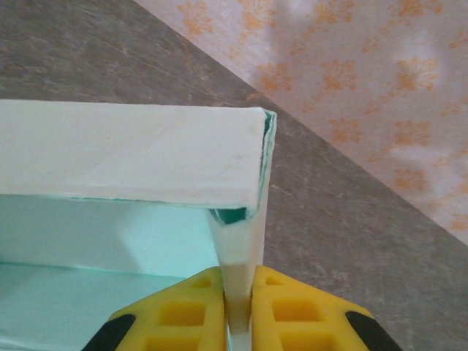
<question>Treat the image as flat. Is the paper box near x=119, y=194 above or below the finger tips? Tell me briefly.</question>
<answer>The paper box near x=119, y=194 appears above the finger tips in the image.</answer>
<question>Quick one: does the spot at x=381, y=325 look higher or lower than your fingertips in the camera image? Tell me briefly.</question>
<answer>In the camera image, the spot at x=381, y=325 appears lower than the fingertips.</answer>
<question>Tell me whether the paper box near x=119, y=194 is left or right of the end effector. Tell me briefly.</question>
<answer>The lateral correction needed for the paper box near x=119, y=194 is to the left.</answer>
